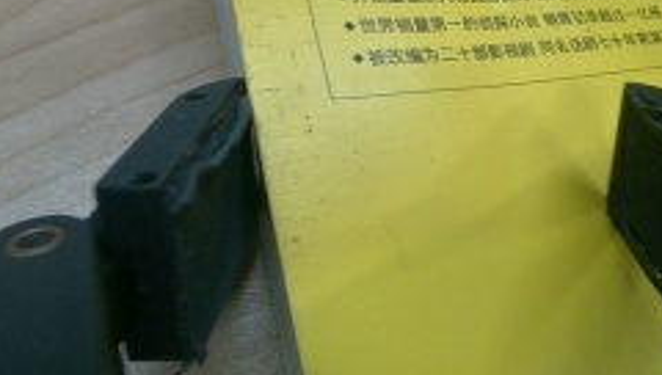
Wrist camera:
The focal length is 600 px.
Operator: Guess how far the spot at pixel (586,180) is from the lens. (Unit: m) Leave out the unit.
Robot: 0.094
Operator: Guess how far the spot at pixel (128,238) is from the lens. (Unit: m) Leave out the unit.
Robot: 0.069
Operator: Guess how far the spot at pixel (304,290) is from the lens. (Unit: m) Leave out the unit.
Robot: 0.080
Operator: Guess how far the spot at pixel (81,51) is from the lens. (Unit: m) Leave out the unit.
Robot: 0.119
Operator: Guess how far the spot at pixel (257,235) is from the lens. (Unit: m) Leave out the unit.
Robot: 0.098
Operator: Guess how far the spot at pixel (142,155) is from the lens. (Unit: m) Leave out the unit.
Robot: 0.073
